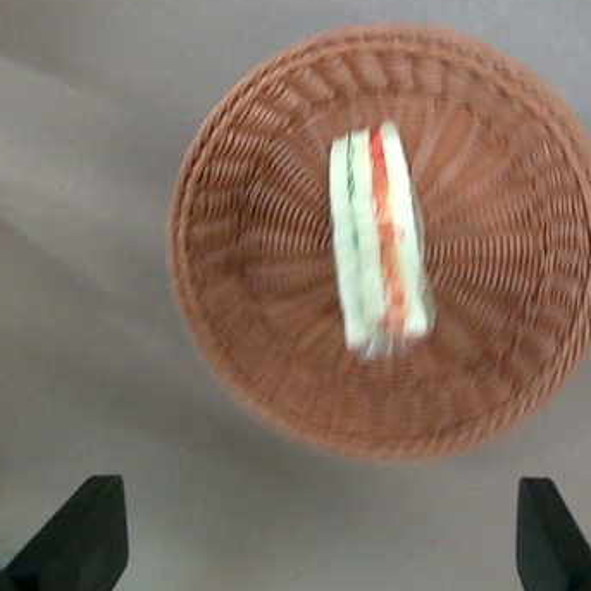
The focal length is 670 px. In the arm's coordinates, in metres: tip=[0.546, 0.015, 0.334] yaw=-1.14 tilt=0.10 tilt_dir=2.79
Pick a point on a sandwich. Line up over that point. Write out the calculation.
Sandwich: pixel (379, 243)
Spot straight below the gripper: (380, 271)
Error right in the picture ≈ -0.001 m
Error up in the picture ≈ 0.014 m
Picture right, in the arm's axes = (cos(yaw), sin(yaw)) = (cos(-1.14), sin(-1.14)) = (0.418, -0.909)
Picture up, in the arm's axes = (-sin(yaw), cos(yaw)) = (0.909, 0.418)
Move = error right × picture right + error up × picture up = -0.001 × (0.418, -0.909) + 0.014 × (0.909, 0.418) = (0.012, 0.007) m
Target = tip + move = (0.546, 0.015) + (0.012, 0.007) = (0.558, 0.022) m
Length of the move = √(0.012² + 0.007²) = 0.014 m
Lined up before the move (within 0.02 m)? 0.014 < 0.02, so yes
